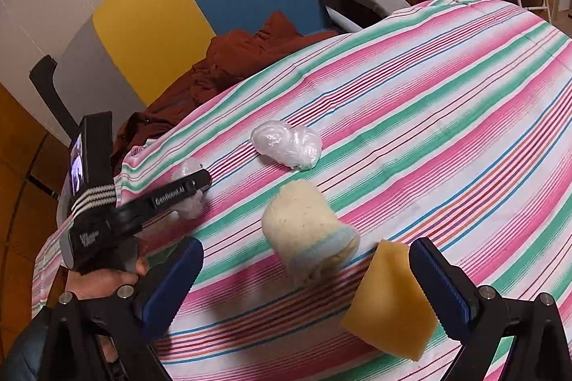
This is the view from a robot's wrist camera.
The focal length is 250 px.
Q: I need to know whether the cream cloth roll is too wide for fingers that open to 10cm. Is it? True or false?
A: False
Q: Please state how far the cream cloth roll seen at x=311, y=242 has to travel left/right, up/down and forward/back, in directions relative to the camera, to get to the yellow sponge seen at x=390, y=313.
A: Right: 4.6cm, down: 3.5cm, back: 4.0cm
